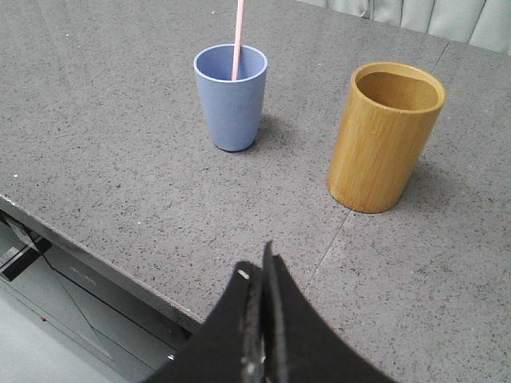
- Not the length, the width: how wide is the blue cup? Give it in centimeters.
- 6.8 cm
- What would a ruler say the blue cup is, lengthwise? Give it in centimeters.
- 12.1 cm
